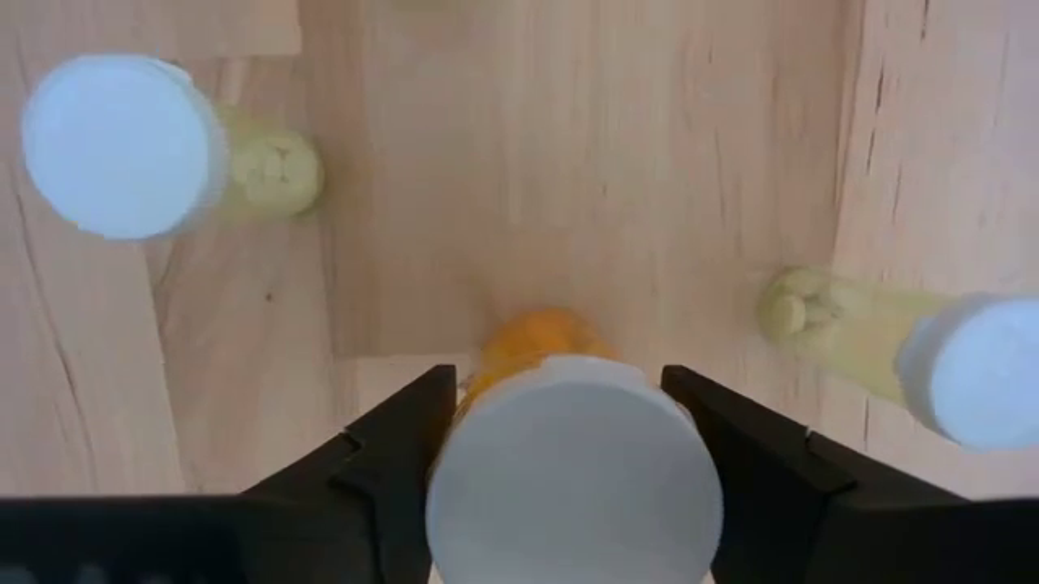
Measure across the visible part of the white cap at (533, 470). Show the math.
Physical size ≈ 3.8 cm
Edges: (434, 470), (715, 470)
Apparent size = 715 - 434 = 281 px
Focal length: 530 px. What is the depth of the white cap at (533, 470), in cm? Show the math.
Depth = focal length · physical size / apparent size = 530 · 3.8 / 281 = 7.2 cm
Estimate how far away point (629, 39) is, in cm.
13.2
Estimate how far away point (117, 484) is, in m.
0.14
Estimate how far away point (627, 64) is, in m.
0.13
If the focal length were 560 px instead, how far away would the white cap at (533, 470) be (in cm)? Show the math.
Depth = focal length · physical size / apparent size = 560 · 3.8 / 281 = 7.6 cm
